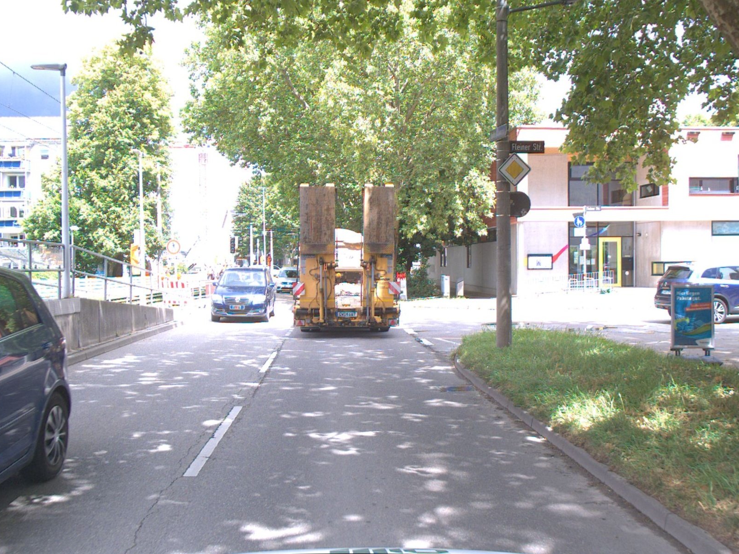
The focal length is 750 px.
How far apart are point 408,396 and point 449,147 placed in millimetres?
24487

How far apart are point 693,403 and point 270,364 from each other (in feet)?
24.7

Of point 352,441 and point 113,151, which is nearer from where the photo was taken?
point 352,441

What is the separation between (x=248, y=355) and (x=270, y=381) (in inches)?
131

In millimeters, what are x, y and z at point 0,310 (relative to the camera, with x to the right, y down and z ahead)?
(-2498, 220, 4989)

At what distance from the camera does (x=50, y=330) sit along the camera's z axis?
5.47 metres

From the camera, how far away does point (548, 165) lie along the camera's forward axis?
3971 cm

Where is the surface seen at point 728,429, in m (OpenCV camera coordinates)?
(2.74, 1.11, 5.78)

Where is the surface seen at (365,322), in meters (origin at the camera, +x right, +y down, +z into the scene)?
(-0.09, 1.01, 17.40)

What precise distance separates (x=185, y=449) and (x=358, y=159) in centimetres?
2714

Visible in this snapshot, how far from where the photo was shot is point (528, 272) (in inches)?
1565

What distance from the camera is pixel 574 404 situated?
23.7 feet

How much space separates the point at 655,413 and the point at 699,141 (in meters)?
9.06

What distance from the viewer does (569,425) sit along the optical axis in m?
6.84

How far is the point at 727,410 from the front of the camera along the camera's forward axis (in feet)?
20.7

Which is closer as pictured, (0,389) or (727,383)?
(0,389)

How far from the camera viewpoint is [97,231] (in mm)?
53829

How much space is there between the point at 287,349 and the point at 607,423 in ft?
31.1

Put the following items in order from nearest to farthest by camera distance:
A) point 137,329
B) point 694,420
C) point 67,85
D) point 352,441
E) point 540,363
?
point 694,420
point 352,441
point 540,363
point 67,85
point 137,329

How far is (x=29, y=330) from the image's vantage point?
512 centimetres

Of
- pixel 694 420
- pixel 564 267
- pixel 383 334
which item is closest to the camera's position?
pixel 694 420

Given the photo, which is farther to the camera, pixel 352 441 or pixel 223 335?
pixel 223 335

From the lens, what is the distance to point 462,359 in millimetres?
11942
